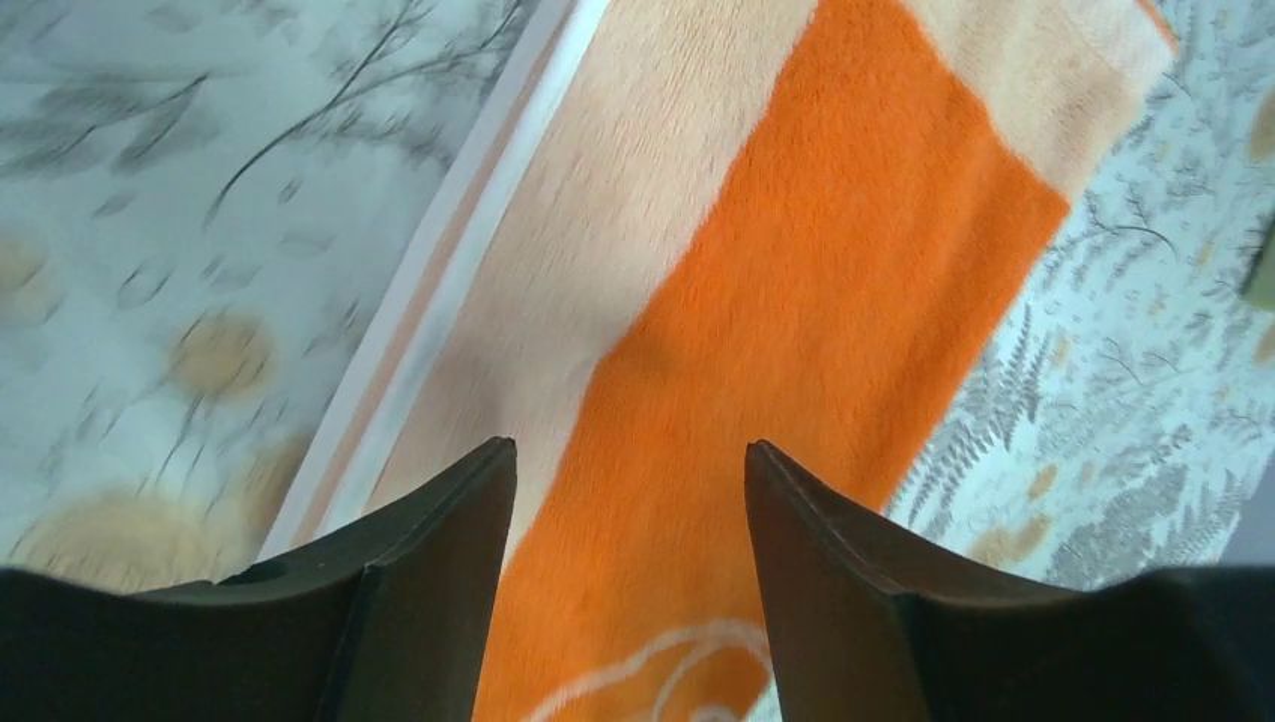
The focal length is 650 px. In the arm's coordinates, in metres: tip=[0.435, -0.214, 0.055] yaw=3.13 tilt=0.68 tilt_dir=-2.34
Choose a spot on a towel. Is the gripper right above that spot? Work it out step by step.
Towel: at (817, 158)
Where the gripper would land: (561, 388)
Offset right in the picture ≈ 0.081 m
Offset up in the picture ≈ 0.059 m
Picture right, in the arm's axes = (cos(yaw), sin(yaw)) = (cos(3.13), sin(3.13)) = (-1.000, 0.012)
Picture up, in the arm's axes = (-sin(yaw), cos(yaw)) = (-0.012, -1.000)
Move = offset right × picture right + offset up × picture up = 0.081 × (-1.000, 0.012) + 0.059 × (-0.012, -1.000) = (-0.082, -0.058) m
New position = tip + move = (0.435, -0.214) + (-0.082, -0.058) = (0.353, -0.272) m
Length of the move = √((-0.082)² + (-0.058)²) = 0.100 m
Lined up (within 0.02 m)? 0.100 ≥ 0.02, so no
